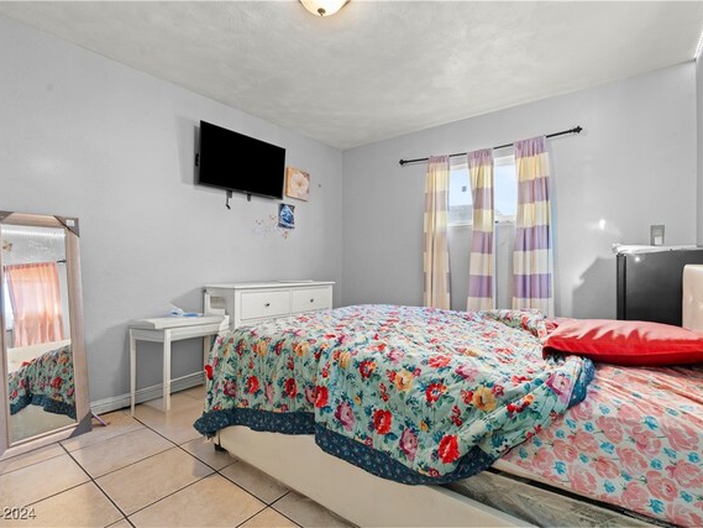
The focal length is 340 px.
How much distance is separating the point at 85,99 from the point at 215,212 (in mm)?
1184

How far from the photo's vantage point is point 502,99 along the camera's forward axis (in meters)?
3.07

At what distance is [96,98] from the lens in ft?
8.32

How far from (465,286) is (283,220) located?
207cm

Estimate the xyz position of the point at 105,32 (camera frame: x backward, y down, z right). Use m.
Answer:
(-2.30, -1.52, -1.61)

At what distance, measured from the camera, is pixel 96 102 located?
2.54 metres

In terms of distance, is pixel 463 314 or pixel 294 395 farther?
pixel 463 314

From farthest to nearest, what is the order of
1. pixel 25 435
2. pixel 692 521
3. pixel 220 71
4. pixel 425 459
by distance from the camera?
pixel 220 71 → pixel 25 435 → pixel 425 459 → pixel 692 521

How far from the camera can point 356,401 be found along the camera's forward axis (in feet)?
4.27

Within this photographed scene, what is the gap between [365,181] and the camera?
4.30 meters

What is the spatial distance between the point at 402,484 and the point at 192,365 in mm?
2494

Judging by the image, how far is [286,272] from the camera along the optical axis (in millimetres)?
3872

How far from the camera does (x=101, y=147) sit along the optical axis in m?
2.56

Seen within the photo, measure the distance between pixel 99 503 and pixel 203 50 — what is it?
2730 millimetres

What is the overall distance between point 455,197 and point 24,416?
3.78 metres

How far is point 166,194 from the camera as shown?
2903 mm

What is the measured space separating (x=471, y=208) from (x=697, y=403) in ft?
9.25

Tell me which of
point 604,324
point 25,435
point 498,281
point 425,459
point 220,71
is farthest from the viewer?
point 498,281

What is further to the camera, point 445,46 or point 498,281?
point 498,281

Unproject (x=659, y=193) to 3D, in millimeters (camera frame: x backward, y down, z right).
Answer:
(-2594, -546, 2388)

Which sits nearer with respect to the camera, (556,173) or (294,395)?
(294,395)

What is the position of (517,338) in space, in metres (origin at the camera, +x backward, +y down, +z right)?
(-1.66, 0.36, 0.81)

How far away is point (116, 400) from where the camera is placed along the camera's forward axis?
262 cm
